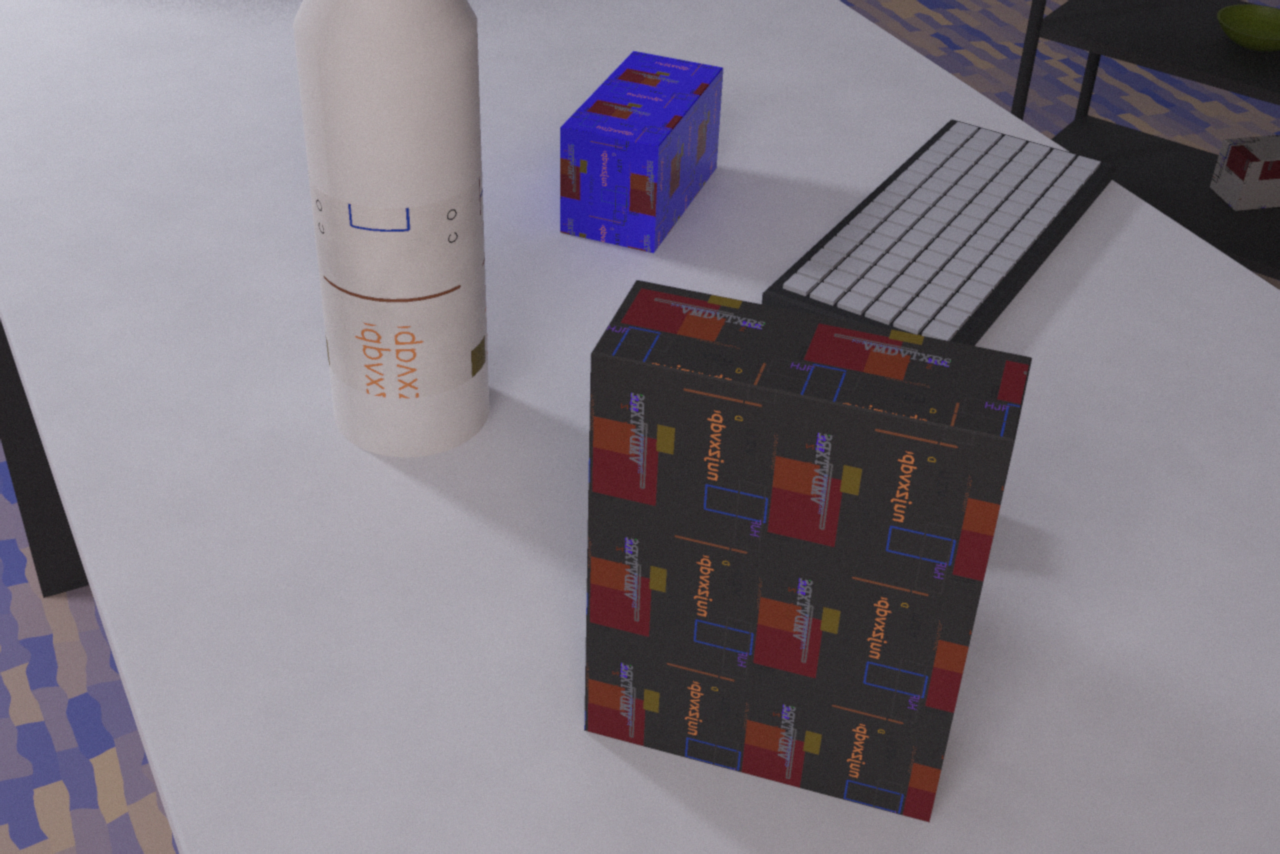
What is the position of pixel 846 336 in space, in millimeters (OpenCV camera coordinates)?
(78, -34, 594)

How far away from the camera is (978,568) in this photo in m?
0.582

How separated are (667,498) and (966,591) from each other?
11.9 centimetres

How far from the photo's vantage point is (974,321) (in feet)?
3.156

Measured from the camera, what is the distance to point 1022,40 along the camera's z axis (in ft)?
10.542

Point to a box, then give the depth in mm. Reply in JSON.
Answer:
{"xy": [639, 150], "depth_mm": 1000}

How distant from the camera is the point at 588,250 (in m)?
1.042

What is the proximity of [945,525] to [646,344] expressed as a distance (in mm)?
129

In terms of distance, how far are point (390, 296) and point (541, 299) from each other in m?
0.207

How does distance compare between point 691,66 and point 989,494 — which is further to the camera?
point 691,66

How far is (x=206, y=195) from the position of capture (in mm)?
1084

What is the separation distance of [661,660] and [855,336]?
0.547 feet

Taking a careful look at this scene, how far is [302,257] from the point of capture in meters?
1.023

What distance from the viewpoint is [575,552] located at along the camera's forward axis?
80.1 cm

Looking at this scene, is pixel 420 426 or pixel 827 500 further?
pixel 420 426

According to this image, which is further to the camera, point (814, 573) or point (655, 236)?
point (655, 236)

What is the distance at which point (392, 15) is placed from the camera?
71.7cm

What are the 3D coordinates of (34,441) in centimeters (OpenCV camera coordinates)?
(-65.7, 1.6, 169.6)
